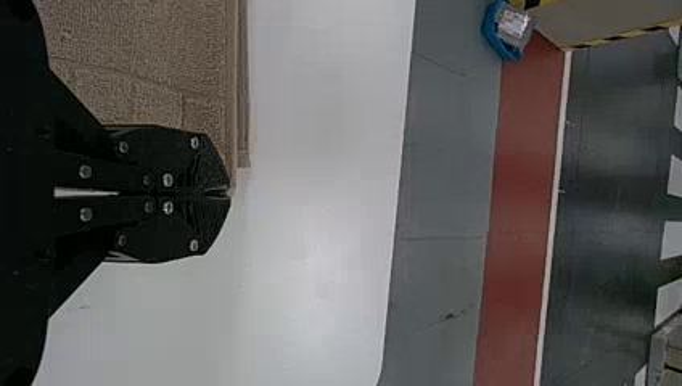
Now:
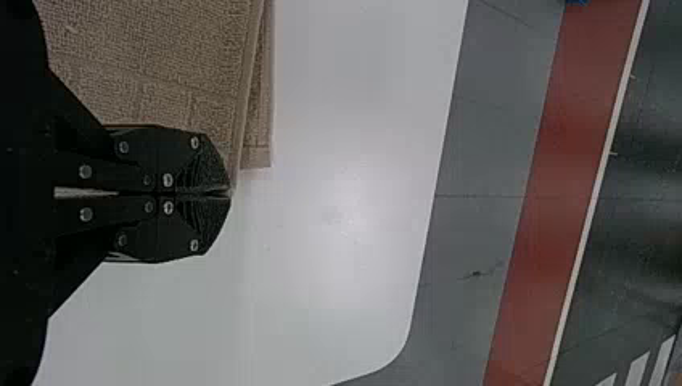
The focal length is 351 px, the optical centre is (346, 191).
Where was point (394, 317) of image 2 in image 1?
[367, 353]
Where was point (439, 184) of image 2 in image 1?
[406, 228]
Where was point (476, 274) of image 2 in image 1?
[450, 316]
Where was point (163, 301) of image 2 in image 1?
[137, 347]
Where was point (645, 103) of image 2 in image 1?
[582, 145]
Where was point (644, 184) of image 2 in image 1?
[593, 217]
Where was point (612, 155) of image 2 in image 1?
[561, 192]
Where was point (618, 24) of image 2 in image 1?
[548, 78]
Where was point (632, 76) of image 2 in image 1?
[568, 122]
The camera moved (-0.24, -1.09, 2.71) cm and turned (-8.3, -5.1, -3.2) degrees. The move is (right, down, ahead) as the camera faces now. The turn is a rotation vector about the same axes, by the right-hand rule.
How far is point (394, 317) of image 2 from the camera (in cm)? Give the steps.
In image 1: (367, 353)
Lens distortion: small
With the camera's turn undone = (367, 353) rotated by (8.3, 5.1, 3.2) degrees = (389, 298)
Parallax in y = 298 − 317 = -19 px
Pixels from centre = 298 − 191 = 107 px
Depth = (focal length × move down − pixels from centre × move ahead) ÷ parallax = (351 × (-1.09) − 107 × 2.71) ÷ (-19) = (-382.59 − 289.97) ÷ (-19) = -672.56 ÷ (-19) = 35.4 cm
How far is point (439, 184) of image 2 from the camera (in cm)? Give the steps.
In image 1: (406, 228)
Lens distortion: small
With the camera's turn undone = (406, 228) rotated by (8.3, 5.1, 3.2) degrees = (438, 181)
Parallax in y = 181 − 184 = -3 px, too small to triangulate
Depth by eye ≈ 151.5 cm
